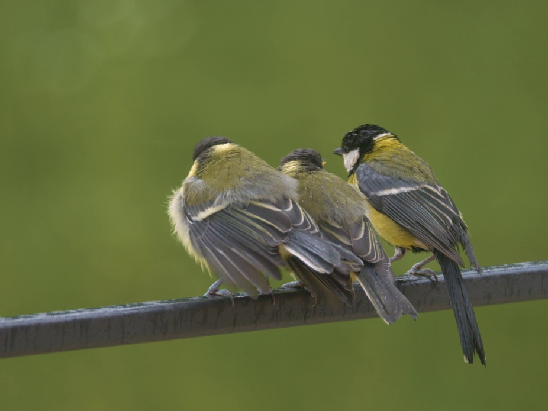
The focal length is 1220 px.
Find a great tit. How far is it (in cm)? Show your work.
Position in the image: (414, 215)
Edges: (360, 126), (483, 363)
Apparent size = sqrt((483 - 360)**2 + (363 - 126)**2) = 267 px
True size ~ 12.8 cm
Depth = focal length * true size / apparent size = 1220 * 12.8 / 267 = 58.5 cm
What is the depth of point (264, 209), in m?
0.491
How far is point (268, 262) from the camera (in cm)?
46.1
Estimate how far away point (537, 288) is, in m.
0.463
